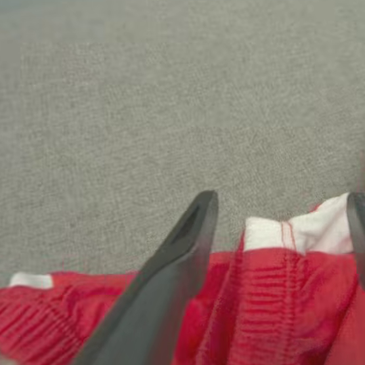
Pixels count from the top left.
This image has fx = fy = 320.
The depth at the waistband at (273, 287) is 97 millimeters.
The z-distance from the camera to the spot at (130, 258) is 169 millimeters.
Of the two, the spot at (21, 65) and the spot at (265, 207), the farther is the spot at (21, 65).
Of the spot at (286, 124) and the spot at (272, 3), the more distant from the viewpoint is the spot at (272, 3).
